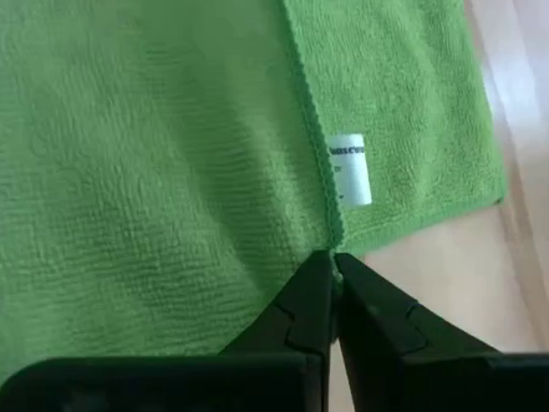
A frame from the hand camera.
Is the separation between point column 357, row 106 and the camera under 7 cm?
no
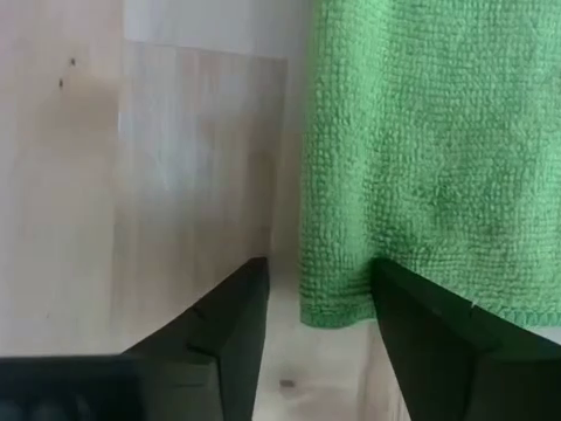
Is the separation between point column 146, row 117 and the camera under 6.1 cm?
no
